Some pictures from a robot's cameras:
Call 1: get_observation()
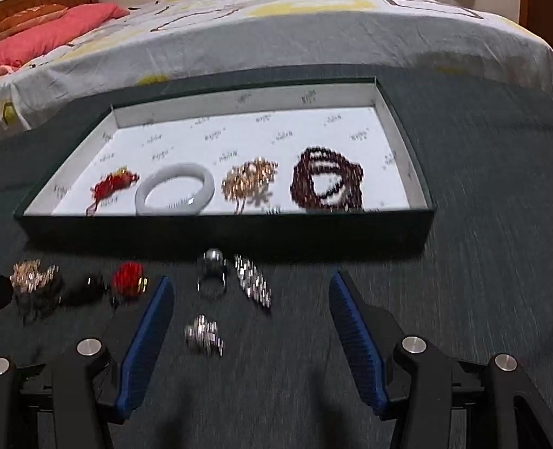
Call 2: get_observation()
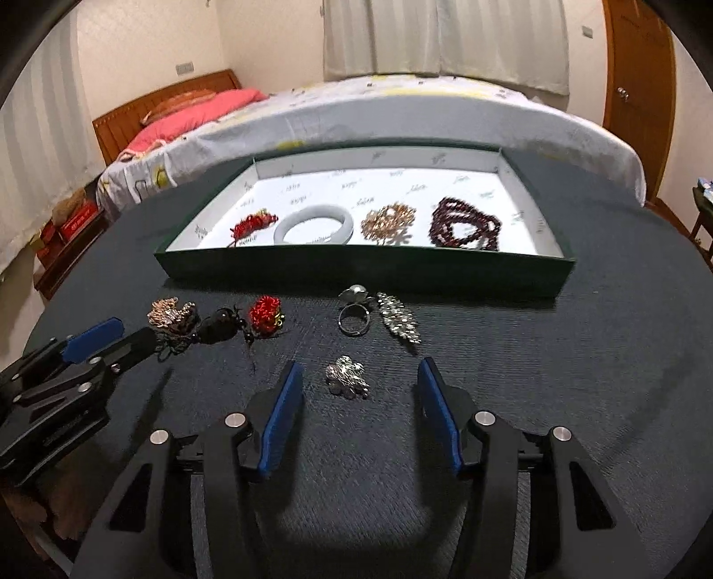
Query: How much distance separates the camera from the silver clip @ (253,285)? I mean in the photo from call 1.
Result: 189 millimeters.
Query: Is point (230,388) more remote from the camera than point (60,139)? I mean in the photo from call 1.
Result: No.
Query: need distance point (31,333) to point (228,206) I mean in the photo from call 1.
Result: 180 millimeters.
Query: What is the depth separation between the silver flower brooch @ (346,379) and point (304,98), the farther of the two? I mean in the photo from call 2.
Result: 605 millimeters.
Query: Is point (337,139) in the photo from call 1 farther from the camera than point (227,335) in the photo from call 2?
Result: Yes.
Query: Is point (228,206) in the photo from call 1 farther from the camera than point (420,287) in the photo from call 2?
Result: Yes.
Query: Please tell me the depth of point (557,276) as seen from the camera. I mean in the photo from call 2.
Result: 136 millimeters.
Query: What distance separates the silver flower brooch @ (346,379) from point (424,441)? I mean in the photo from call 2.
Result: 48 millimeters.
